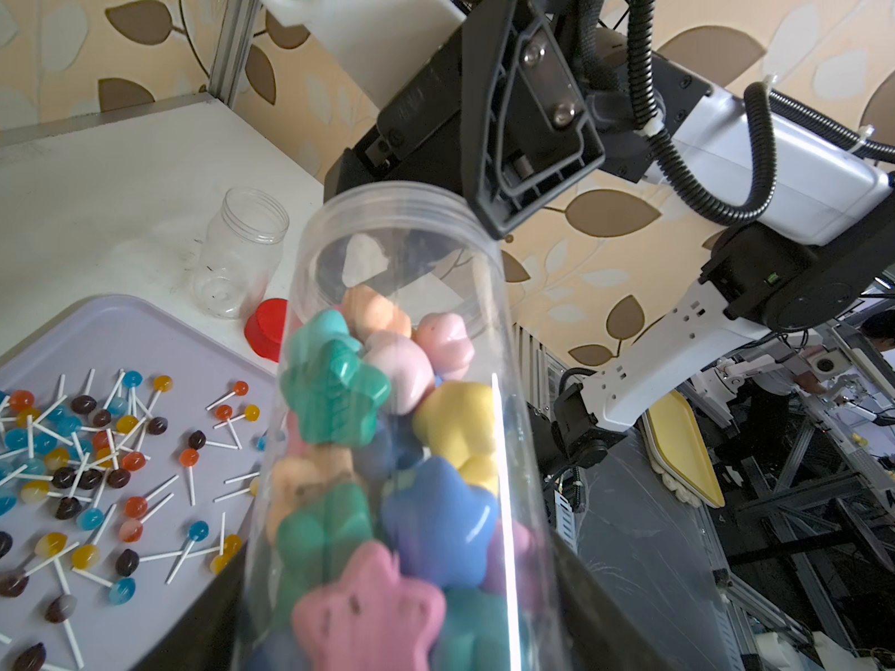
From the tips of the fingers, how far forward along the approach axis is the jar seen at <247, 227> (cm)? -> 29.7 cm
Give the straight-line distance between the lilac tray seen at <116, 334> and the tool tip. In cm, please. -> 37.9 cm
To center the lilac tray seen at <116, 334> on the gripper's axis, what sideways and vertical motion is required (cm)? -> Left 27.4 cm, down 7.0 cm
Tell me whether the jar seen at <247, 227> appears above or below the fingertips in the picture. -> Above
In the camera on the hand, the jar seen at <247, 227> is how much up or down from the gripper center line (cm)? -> Up 1.3 cm
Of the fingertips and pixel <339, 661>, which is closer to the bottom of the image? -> Pixel <339, 661>
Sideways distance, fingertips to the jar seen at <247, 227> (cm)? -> Left 15.2 cm
